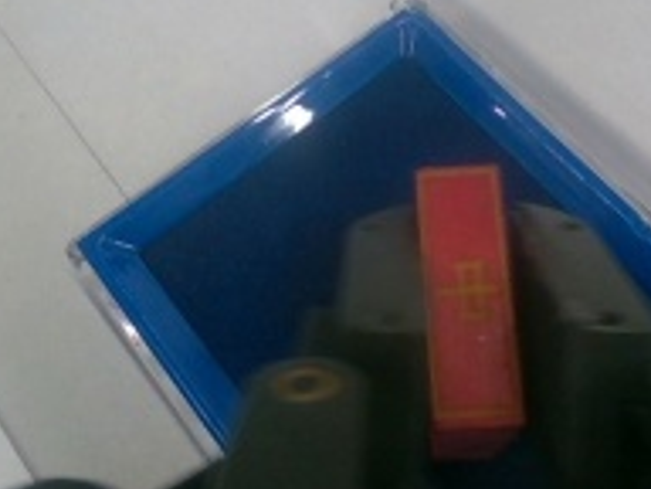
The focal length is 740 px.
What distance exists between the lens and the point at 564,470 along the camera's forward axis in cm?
7.3

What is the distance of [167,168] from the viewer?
0.16m

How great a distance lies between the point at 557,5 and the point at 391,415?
12.6cm

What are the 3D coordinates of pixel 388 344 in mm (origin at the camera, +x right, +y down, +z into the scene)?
(7, 10, 76)

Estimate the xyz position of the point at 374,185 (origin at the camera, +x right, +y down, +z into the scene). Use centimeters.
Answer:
(1.0, -1.1, 13.9)

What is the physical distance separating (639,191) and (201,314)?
3.59 inches

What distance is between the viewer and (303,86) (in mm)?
147

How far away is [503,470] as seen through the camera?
11.5cm

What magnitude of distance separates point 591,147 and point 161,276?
3.61 inches

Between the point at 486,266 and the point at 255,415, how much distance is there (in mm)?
37

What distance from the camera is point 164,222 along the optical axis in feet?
0.46

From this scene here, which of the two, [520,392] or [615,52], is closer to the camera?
[520,392]

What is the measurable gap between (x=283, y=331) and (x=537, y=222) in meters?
0.05

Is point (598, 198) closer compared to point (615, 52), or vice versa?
point (598, 198)

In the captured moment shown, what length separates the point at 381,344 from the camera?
0.250ft

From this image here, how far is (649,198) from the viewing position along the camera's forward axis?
14.7 cm

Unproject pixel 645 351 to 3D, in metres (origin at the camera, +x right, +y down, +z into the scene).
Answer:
(0.032, 0.011, 0.071)

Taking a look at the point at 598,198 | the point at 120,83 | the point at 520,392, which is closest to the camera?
the point at 520,392

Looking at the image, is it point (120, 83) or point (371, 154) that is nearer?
point (371, 154)

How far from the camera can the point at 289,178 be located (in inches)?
5.57

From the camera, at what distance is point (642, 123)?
0.15 m

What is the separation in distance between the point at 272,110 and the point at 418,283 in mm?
70

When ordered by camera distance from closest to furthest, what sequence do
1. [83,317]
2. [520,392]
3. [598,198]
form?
[520,392], [598,198], [83,317]
